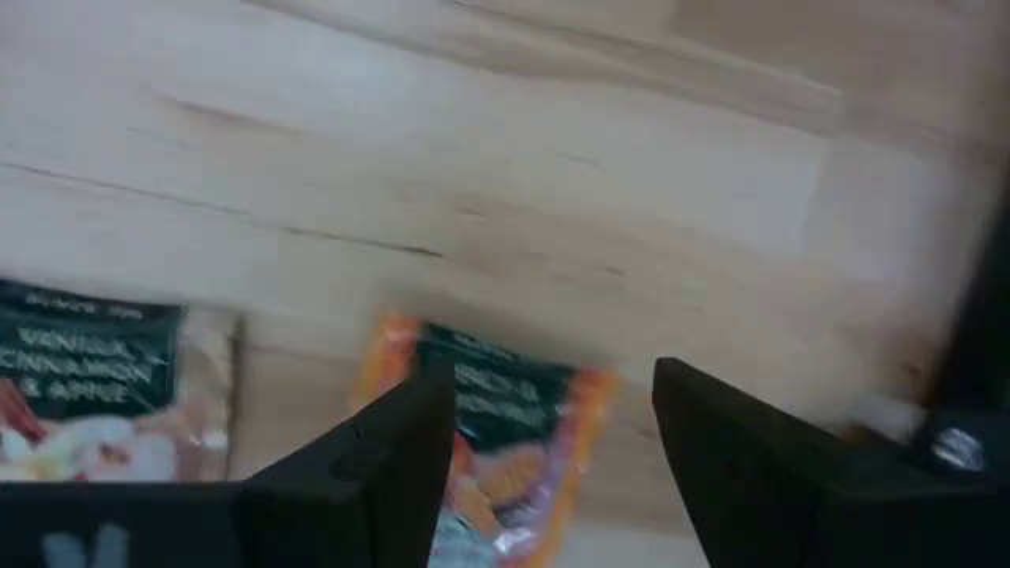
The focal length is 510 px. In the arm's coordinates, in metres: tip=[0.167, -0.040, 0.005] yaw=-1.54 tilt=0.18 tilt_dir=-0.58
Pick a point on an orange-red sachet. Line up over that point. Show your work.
Orange-red sachet: at (505, 426)
Going straight down, the gripper lands at: (537, 336)
Gap right in the picture ≈ -0.009 m
Gap up in the picture ≈ -0.024 m
Picture right, in the arm's axes = (cos(yaw), sin(yaw)) = (cos(-1.54), sin(-1.54)) = (0.031, -1.000)
Picture up, in the arm's axes = (-sin(yaw), cos(yaw)) = (1.000, 0.031)
Move = gap right × picture right + gap up × picture up = -0.009 × (0.031, -1.000) + (-0.024) × (1.000, 0.031) = (-0.024, 0.008) m
Goal = tip + move = (0.167, -0.040) + (-0.024, 0.008) = (0.143, -0.032) m
Distance to move = √((-0.024)² + 0.008²) = 0.025 m
Lined up already (within 0.02 m)? 0.025 ≥ 0.02, so no
